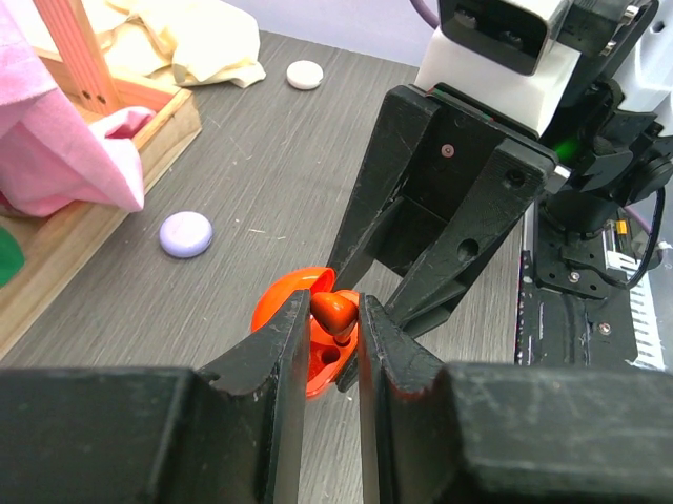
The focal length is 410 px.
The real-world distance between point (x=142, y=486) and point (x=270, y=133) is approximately 51.0 cm.
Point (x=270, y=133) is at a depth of 50.7 cm.
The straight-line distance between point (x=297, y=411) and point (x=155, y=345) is 28.0 cm.
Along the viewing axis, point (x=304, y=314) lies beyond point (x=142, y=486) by 9.0 cm.
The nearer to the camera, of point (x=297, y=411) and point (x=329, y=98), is point (x=297, y=411).
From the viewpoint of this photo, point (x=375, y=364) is 8.4 cm away.
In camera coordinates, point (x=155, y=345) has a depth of 34.0 cm.
